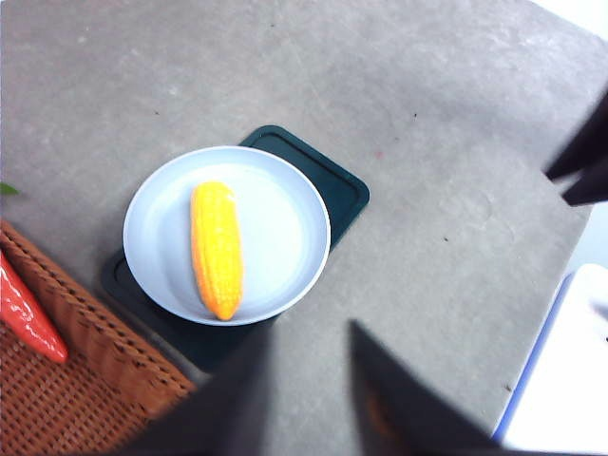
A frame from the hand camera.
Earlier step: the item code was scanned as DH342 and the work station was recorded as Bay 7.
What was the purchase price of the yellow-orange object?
Cannot be determined from the photo.
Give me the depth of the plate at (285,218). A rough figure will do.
About 19 inches
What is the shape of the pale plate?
Round.
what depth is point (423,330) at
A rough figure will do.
About 17 inches
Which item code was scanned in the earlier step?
DH342
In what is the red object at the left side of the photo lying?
The red object is lying in a brown woven basket.
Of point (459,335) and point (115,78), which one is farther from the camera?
Point (115,78)
